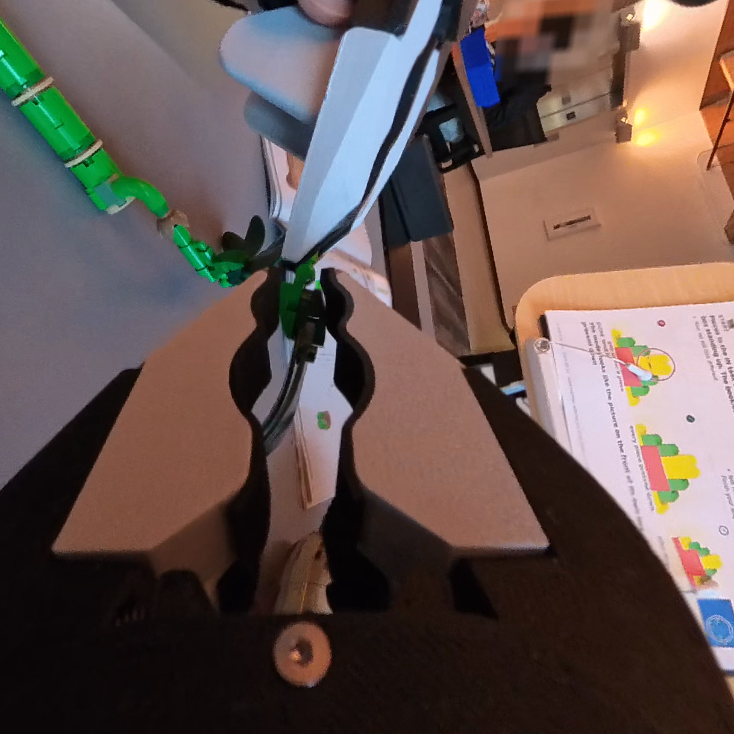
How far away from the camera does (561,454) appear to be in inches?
3.29

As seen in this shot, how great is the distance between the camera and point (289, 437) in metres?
0.302

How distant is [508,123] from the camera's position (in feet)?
9.088

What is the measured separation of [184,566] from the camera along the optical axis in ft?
0.217

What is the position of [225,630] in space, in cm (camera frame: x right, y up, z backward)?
(-1.6, -2.8, -5.4)

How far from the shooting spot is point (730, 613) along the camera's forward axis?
0.422m

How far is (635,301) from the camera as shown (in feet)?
1.605

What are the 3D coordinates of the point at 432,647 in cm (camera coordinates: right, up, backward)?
(0.6, -2.8, -5.5)

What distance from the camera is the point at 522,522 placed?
73mm

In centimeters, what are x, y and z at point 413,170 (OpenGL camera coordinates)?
(5.4, 25.7, -60.8)

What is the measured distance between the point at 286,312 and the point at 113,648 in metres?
0.099

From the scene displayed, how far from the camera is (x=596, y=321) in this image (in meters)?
0.480

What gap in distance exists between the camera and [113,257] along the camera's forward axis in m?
0.192
